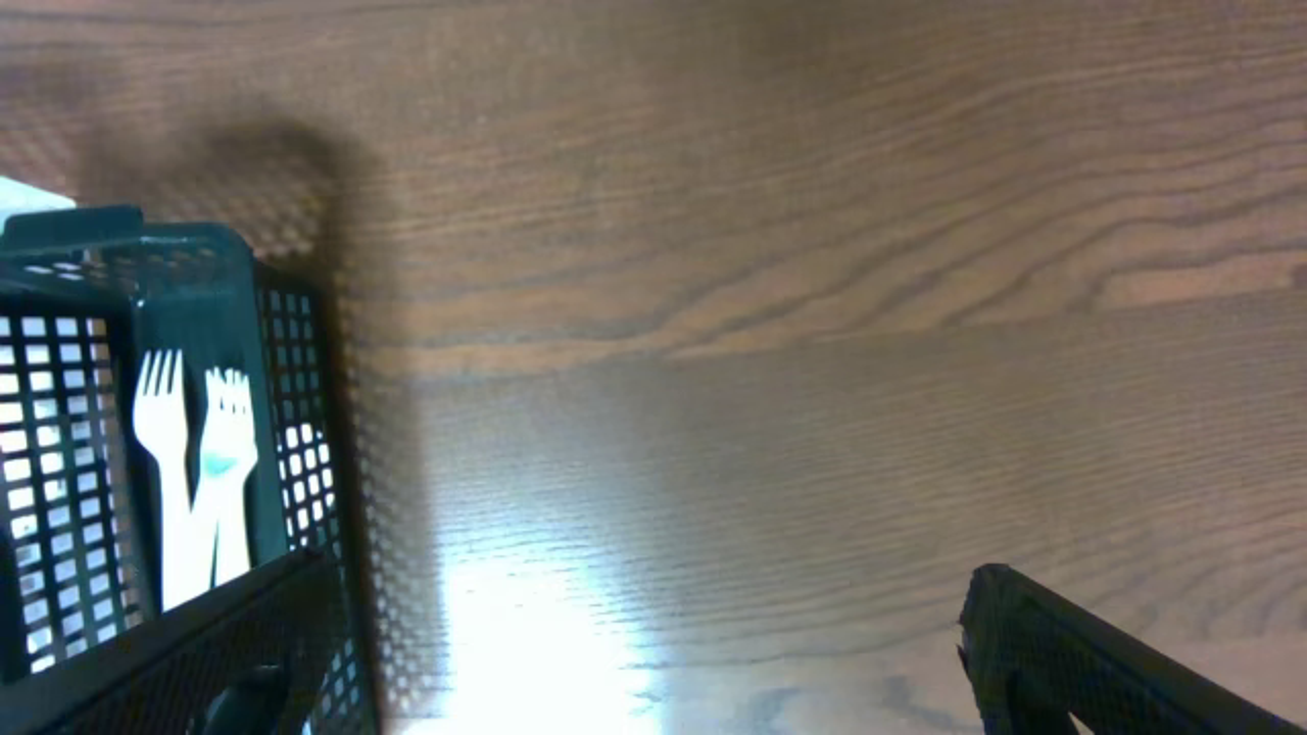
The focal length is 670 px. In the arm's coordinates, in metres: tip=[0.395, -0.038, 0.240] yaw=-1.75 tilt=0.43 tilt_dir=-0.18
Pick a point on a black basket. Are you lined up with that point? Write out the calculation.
Black basket: at (125, 286)
Spot straight below the gripper: (650, 431)
Offset right in the image ≈ -0.257 m
Offset up in the image ≈ 0.070 m
Image right, in the arm's axes = (cos(yaw), sin(yaw)) = (cos(-1.75), sin(-1.75)) = (-0.178, -0.984)
Image up, in the arm's axes = (-sin(yaw), cos(yaw)) = (0.984, -0.178)
Move = offset right × image right + offset up × image up = -0.257 × (-0.178, -0.984) + 0.070 × (0.984, -0.178) = (0.115, 0.240) m
Goal = tip + move = (0.395, -0.038) + (0.115, 0.240) = (0.510, 0.202) m
Length of the move = √(0.115² + 0.240²) = 0.266 m
Lined up (within 0.02 m)? 0.266 ≥ 0.02, so no
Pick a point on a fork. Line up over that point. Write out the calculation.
Fork: at (160, 401)
Spot straight below the gripper: (650, 431)
Offset right in the image ≈ -0.251 m
Offset up in the image ≈ 0.013 m
Image right, in the arm's axes = (cos(yaw), sin(yaw)) = (cos(-1.75), sin(-1.75)) = (-0.178, -0.984)
Image up, in the arm's axes = (-sin(yaw), cos(yaw)) = (0.984, -0.178)
Move = offset right × image right + offset up × image up = -0.251 × (-0.178, -0.984) + 0.013 × (0.984, -0.178) = (0.057, 0.245) m
Goal = tip + move = (0.395, -0.038) + (0.057, 0.245) = (0.452, 0.207) m
Length of the move = √(0.057² + 0.245²) = 0.252 m
Already lined up (within 0.02 m)? 0.252 ≥ 0.02, so no
